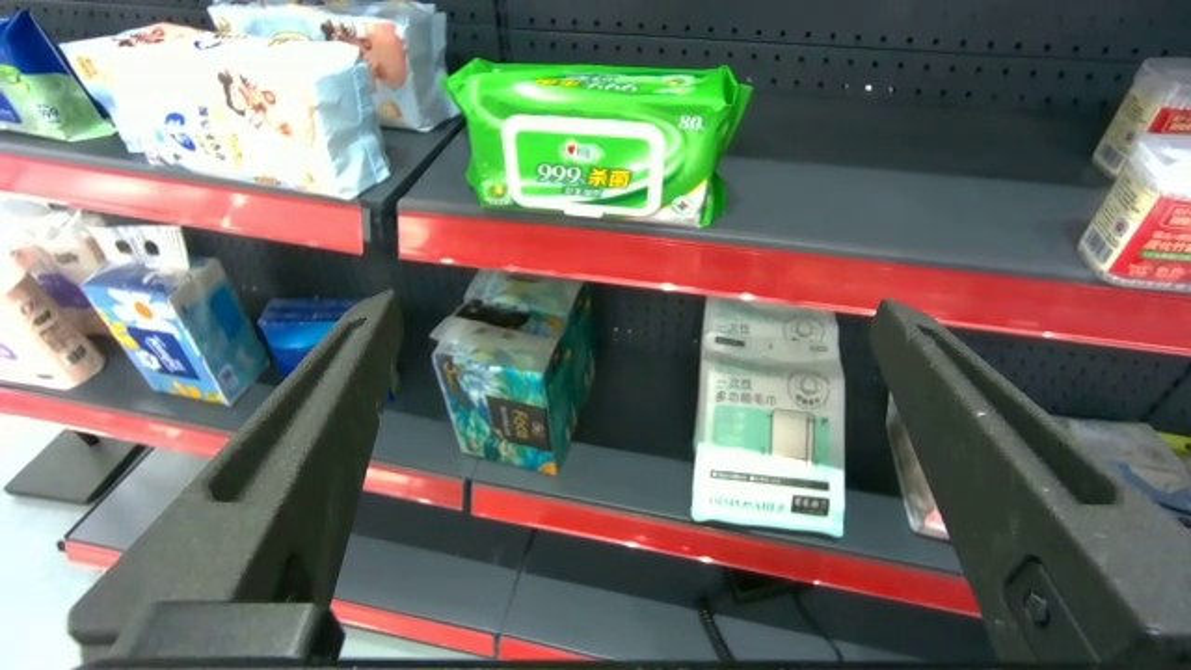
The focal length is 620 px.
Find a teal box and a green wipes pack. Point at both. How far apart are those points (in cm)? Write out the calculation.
Teal box: at (172, 309), depth ~ 70.2 cm
Green wipes pack: at (602, 138), depth ~ 41.7 cm
Offset across the image ~ 50.0 cm
Depth offset = 70.2 - 41.7 = 28.5 cm
Straight-line distance = sqrt(offset across the image**2 + depth offset**2) = sqrt(50.0**2 + 28.5**2) = 57.6 cm
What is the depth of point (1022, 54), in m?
0.58
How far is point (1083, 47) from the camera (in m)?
0.57
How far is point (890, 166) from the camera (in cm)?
53.6
